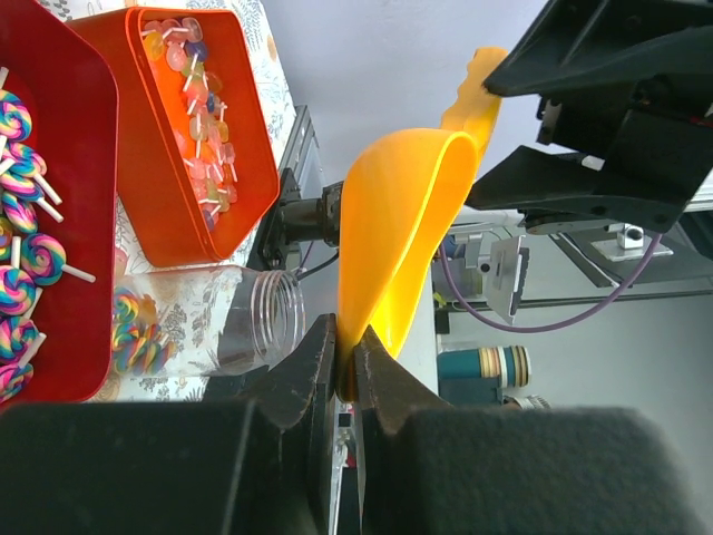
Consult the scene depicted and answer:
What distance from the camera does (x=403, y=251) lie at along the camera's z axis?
125mm

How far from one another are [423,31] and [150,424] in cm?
79.2

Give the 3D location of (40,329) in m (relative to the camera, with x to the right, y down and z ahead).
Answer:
(-0.166, 0.031, 0.234)

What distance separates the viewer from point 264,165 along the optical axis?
1.579ft

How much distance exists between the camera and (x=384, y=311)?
164 millimetres

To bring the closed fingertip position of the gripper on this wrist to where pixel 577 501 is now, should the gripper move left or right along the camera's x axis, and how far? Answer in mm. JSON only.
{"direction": "right", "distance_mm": 17}

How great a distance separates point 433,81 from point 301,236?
37.9 cm

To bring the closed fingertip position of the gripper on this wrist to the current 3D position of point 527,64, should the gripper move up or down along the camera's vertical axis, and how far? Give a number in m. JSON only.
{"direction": "up", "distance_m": 0.115}

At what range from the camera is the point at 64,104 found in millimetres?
242

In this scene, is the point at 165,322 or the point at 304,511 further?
the point at 165,322

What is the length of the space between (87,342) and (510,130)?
761mm

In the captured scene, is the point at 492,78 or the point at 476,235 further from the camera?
the point at 476,235

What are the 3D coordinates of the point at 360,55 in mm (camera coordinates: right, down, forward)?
(22, -368, 740)

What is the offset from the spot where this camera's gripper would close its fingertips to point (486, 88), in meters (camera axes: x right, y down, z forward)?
(0.065, -0.101, 0.049)

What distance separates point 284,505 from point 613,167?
27.0 centimetres

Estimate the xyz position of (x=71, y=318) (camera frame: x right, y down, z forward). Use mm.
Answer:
(-147, 25, 230)

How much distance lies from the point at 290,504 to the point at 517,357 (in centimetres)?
282.6

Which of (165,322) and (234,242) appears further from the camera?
(234,242)

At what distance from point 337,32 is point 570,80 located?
2.009 ft

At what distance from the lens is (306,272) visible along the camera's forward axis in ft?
2.453

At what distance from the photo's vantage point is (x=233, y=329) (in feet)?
0.867

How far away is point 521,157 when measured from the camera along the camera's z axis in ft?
0.881

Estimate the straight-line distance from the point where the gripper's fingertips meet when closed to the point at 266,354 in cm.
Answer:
13.6

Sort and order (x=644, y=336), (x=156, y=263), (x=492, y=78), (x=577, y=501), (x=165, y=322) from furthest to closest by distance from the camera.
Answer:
1. (x=644, y=336)
2. (x=156, y=263)
3. (x=165, y=322)
4. (x=492, y=78)
5. (x=577, y=501)

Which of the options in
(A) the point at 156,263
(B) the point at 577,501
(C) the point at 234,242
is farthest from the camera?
(C) the point at 234,242

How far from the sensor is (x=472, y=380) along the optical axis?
266.1cm

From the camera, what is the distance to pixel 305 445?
7.3 centimetres
